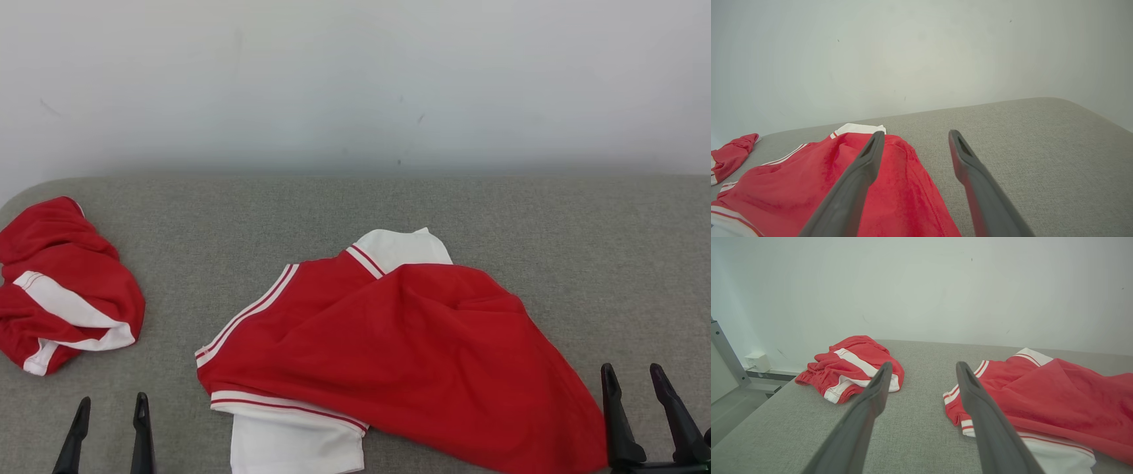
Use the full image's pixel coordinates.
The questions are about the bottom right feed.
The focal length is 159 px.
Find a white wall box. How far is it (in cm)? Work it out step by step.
Location: (757, 361)
Endpoints: (753, 352), (762, 373)
Apparent size = √((762 − 753)² + (373 − 352)²) = 23 px
Actual size ≈ 11.2 cm
Depth = focal length × actual size / apparent size = 159 × 11.2 / 23 = 77.4 cm
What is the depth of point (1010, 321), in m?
0.60
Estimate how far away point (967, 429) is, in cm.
19.7
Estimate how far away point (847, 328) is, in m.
0.67
